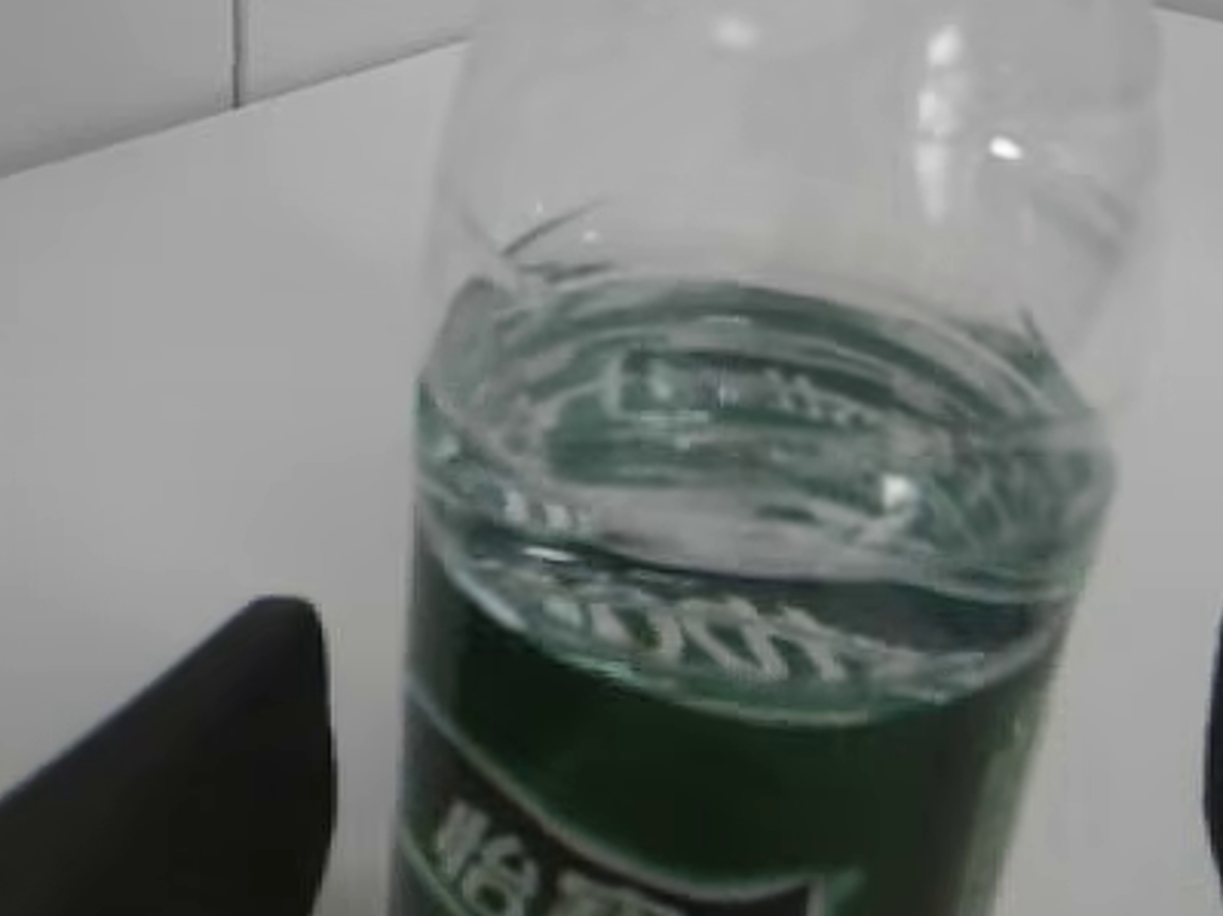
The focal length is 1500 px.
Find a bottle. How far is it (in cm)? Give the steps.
Location: (789, 231)
Edge pixels: (430, 289), (1131, 331)
Size in pixels = √((1131 - 430)² + (331 - 289)²) = 702 px
Real size ≈ 16.5 cm
Distance = focal length · real size / size in pixels = 1500 · 16.5 / 702 = 35.3 cm
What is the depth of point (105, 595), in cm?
22.8
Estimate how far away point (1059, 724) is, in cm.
23.3
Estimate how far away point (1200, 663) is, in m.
0.251
